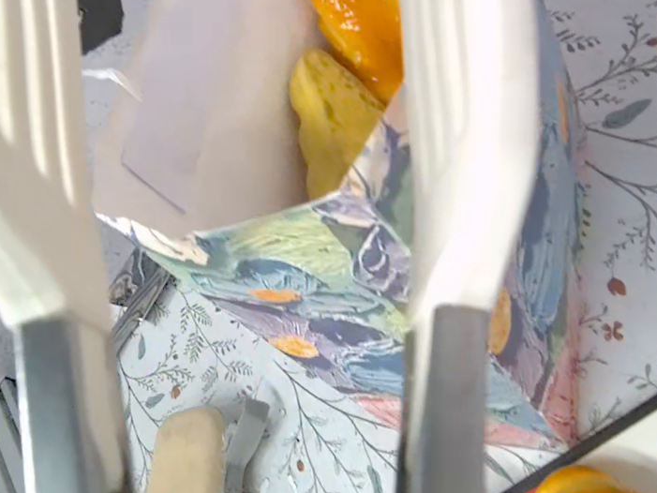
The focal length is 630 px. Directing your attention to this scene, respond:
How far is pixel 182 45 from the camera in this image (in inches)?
11.40

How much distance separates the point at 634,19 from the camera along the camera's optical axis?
0.469 meters

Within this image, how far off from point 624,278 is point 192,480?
311 mm

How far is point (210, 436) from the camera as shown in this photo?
453mm

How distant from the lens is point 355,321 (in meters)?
0.261

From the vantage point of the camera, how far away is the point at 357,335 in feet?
0.888

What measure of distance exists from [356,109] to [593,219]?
182 millimetres

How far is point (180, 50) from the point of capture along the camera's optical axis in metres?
0.288

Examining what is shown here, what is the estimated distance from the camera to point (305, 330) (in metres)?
0.280

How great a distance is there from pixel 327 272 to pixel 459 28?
0.481ft

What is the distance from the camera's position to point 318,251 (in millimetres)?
202

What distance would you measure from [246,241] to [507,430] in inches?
8.50

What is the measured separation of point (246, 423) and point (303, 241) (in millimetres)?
292

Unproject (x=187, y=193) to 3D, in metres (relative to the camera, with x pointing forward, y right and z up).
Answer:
(0.288, -0.066, 0.023)

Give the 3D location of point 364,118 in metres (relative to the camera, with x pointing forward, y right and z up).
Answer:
(0.337, 0.017, 0.062)

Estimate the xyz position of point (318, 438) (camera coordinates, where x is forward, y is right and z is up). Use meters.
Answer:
(0.453, -0.009, -0.131)

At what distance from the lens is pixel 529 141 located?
0.225 ft

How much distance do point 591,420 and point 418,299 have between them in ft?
1.120
